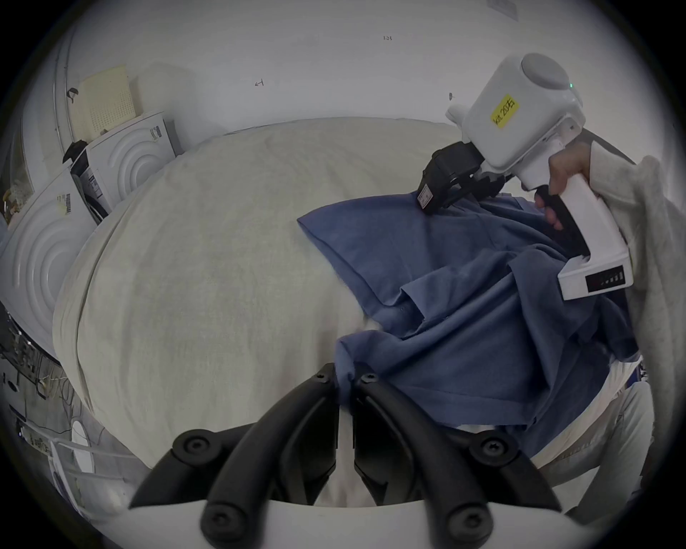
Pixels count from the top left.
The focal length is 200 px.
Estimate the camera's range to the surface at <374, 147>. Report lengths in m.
Approx. 0.373 m
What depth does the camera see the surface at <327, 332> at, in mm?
Approx. 137 mm
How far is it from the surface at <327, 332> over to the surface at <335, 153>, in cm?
Approx. 34.3 cm
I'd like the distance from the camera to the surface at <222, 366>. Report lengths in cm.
Approx. 12.0 cm
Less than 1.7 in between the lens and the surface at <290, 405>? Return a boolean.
False
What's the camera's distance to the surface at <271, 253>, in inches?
Approx. 7.3 in
